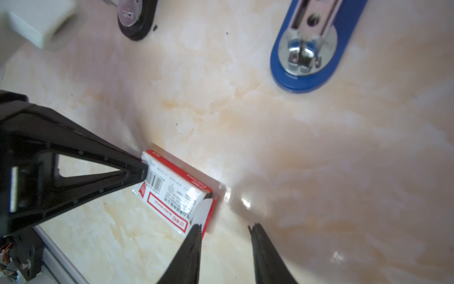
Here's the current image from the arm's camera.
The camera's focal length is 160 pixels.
Prompt: If the blue-based stapler is the target, which direction of camera turn would worsen the aim, right or left? Return JSON.
Response: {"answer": "left"}

Prompt: Scanning the camera image from right to left, does the blue-based stapler show up later than the gripper? Return JSON.
Response: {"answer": "no"}

